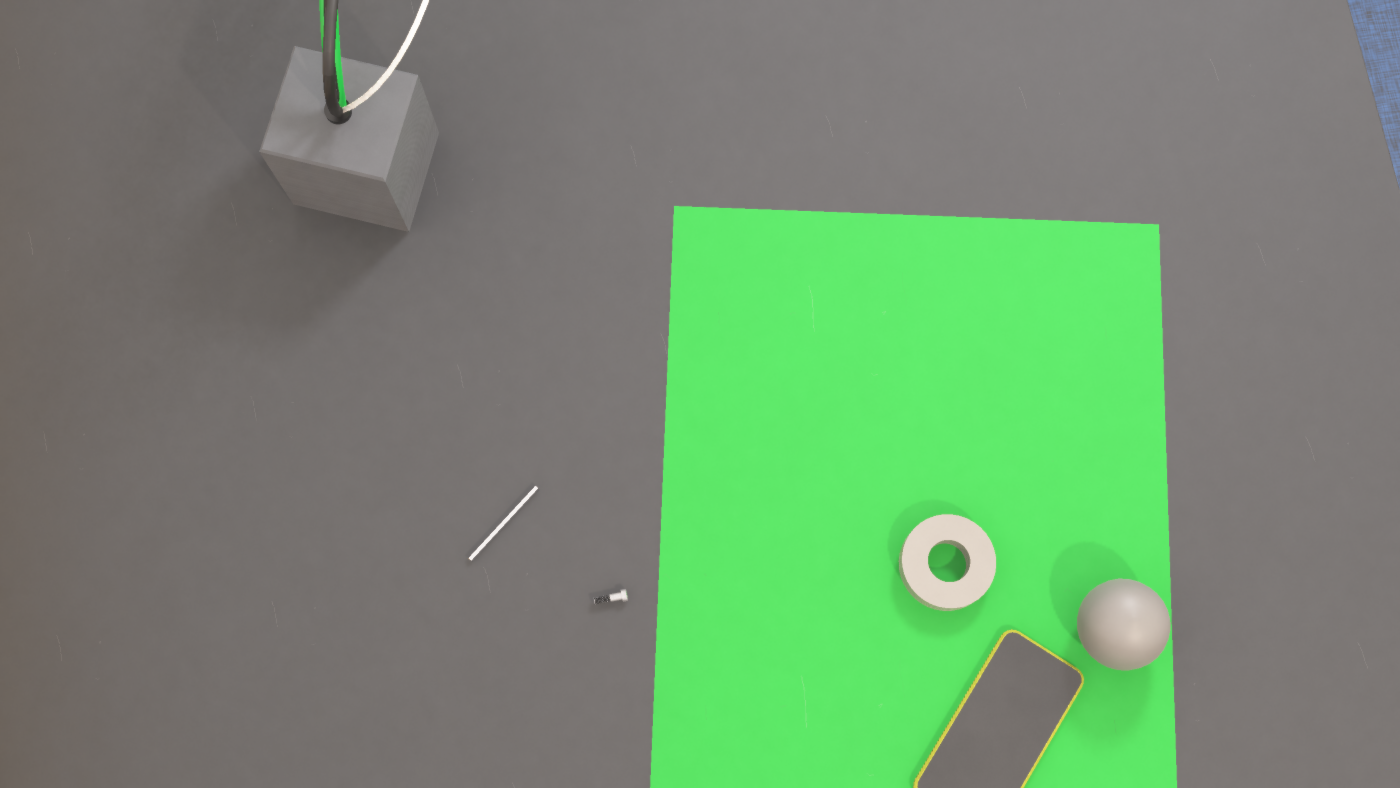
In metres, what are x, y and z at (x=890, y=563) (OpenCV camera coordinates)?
(0.145, 0.129, 1.255)

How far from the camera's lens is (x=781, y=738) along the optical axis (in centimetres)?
122.3

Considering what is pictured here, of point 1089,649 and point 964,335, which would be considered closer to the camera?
point 1089,649

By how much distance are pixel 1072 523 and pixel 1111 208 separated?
0.259m

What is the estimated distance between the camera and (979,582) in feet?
4.046

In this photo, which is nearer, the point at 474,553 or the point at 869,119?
the point at 474,553

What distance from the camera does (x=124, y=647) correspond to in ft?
4.043

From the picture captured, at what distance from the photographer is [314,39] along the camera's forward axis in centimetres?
135.0

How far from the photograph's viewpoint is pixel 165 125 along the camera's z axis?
1.330 m

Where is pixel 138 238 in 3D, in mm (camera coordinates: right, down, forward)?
(-444, -123, 1308)

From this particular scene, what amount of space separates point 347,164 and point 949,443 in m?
0.500

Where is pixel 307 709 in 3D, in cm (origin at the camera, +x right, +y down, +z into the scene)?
(-29.1, 23.4, 122.4)

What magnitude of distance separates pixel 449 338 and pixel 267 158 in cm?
19.4

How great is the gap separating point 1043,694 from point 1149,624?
0.323 ft

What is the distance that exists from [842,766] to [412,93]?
58.9 centimetres

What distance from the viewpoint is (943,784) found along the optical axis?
120.9 cm

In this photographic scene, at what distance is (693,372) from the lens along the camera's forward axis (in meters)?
1.288

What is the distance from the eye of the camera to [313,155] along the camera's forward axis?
120.5 centimetres

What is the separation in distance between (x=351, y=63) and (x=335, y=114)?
0.067 metres

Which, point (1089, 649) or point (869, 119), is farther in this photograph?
point (869, 119)

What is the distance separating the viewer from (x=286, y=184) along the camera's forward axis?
1268mm
